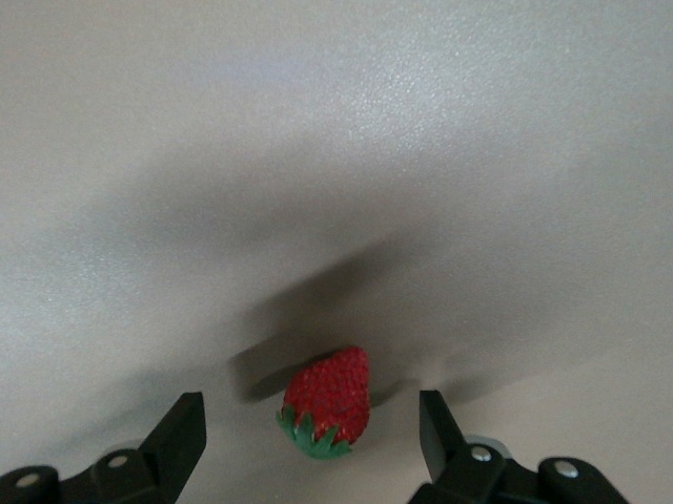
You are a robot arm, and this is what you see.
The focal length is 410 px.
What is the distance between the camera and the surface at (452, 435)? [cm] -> 11.8 cm
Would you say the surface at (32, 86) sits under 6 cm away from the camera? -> No
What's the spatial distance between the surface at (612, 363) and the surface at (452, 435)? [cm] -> 8.4 cm
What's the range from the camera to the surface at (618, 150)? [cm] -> 13.7 cm
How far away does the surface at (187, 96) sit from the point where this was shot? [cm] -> 13.7 cm
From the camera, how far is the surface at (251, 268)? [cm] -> 15.1 cm
